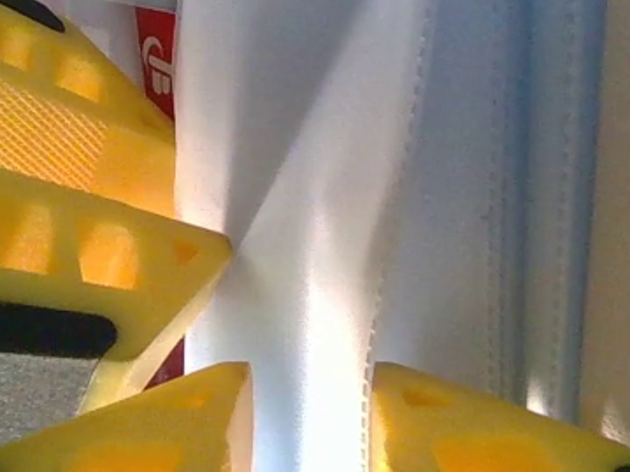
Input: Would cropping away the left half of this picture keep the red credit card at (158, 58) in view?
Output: no
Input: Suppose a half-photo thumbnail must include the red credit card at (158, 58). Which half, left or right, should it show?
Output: left
